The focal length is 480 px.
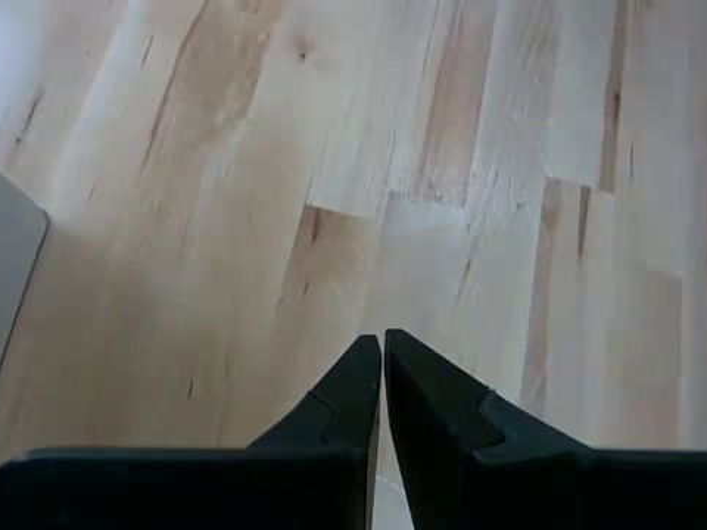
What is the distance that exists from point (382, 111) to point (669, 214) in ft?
0.590

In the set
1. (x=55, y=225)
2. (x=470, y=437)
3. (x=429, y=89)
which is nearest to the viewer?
(x=470, y=437)

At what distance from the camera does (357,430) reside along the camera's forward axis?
61 millimetres

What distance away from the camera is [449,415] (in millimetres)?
66

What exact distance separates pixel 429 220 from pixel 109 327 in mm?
173

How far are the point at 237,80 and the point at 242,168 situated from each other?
5.6 cm

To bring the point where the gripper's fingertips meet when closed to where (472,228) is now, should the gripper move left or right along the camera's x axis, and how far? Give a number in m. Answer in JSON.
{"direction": "right", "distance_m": 0.057}

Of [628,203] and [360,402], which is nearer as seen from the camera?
[360,402]

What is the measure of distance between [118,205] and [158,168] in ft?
0.093

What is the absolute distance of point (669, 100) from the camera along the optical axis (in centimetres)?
30.6

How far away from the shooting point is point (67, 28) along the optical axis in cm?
26.8

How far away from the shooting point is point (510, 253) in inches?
10.39

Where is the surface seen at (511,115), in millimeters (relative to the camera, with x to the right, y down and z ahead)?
(95, -90, 289)

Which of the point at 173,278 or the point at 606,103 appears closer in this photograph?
the point at 173,278

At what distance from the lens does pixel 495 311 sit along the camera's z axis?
0.254 m

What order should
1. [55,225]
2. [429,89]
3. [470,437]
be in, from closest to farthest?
[470,437] → [55,225] → [429,89]

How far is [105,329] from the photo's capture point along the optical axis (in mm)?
227

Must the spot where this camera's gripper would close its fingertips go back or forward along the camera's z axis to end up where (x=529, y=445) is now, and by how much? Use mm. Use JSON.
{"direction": "back", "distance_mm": 51}

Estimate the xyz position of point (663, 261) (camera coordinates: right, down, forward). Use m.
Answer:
(0.177, -0.002, 0.274)

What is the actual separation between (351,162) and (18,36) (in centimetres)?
20.1

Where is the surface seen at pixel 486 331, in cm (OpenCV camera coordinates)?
(6.9, 3.5, 25.0)

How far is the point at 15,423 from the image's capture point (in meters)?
0.211

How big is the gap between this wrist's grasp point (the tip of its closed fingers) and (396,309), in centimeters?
13.9

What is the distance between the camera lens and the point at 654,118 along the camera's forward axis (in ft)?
0.988

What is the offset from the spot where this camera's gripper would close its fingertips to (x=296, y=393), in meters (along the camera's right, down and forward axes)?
(-0.036, 0.042, 0.121)

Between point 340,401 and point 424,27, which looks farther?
point 424,27
